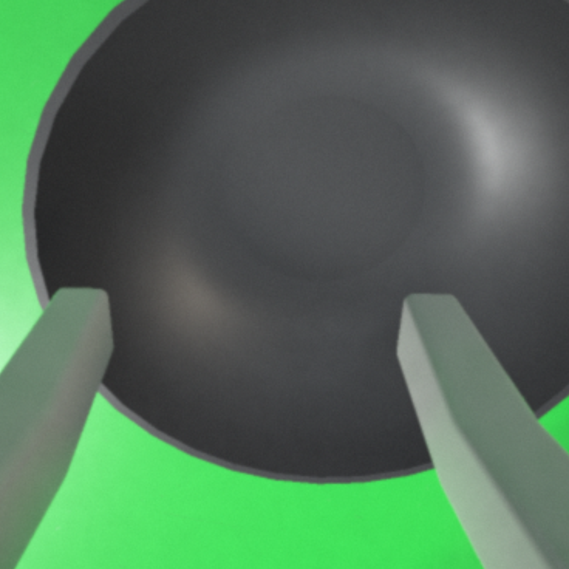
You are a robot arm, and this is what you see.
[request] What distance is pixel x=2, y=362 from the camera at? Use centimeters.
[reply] 22.6 centimeters.
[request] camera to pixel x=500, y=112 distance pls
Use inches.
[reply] 6.5 inches.
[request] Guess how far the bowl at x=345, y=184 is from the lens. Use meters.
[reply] 0.186 meters.
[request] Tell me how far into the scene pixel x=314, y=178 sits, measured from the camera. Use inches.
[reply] 7.3 inches.
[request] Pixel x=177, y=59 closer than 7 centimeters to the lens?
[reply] Nope.
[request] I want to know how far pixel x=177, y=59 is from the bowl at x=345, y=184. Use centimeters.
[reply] 6.4 centimeters.
